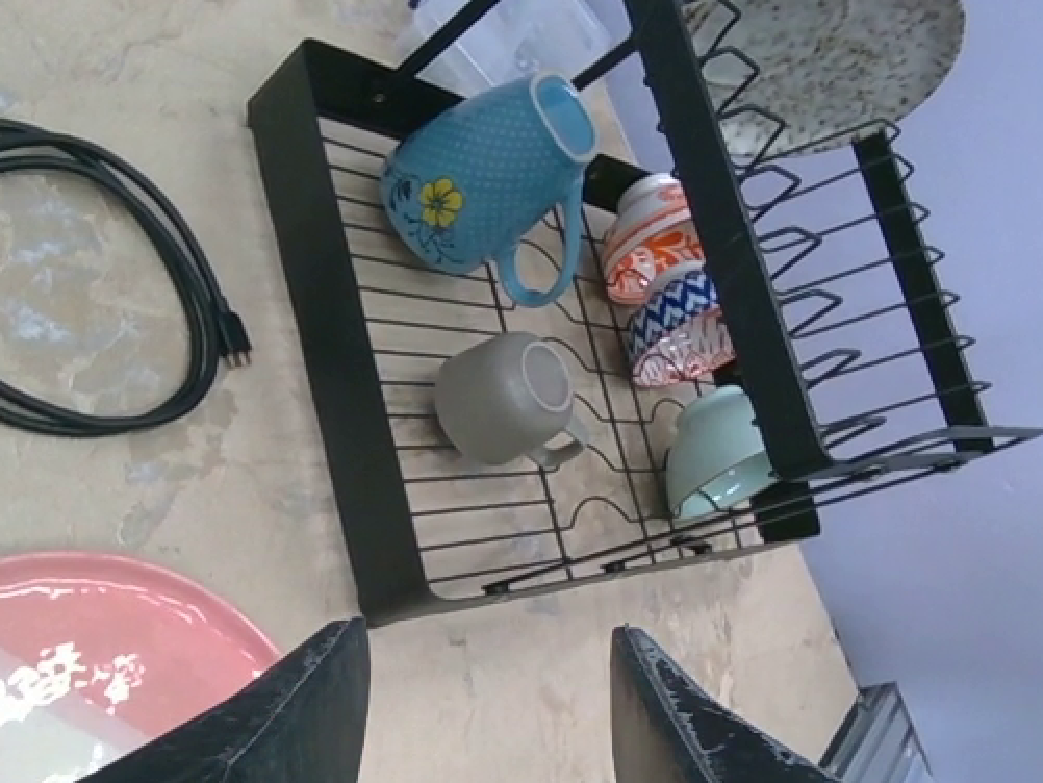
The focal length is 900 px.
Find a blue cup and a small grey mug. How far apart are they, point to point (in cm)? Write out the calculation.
Blue cup: at (479, 173), depth ~ 46.6 cm
Small grey mug: at (504, 398), depth ~ 46.4 cm
Difference in the image plane ~ 11.8 cm
Depth difference = 46.6 - 46.4 = 0.2 cm
Total distance = sqrt(difference in the image plane**2 + depth difference**2) = sqrt(11.8**2 + 0.2**2) = 11.8 cm
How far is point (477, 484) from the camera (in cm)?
51.5
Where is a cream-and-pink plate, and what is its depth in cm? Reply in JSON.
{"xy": [38, 659], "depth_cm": 32.5}
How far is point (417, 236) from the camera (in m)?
0.496
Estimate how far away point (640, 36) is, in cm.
30.9
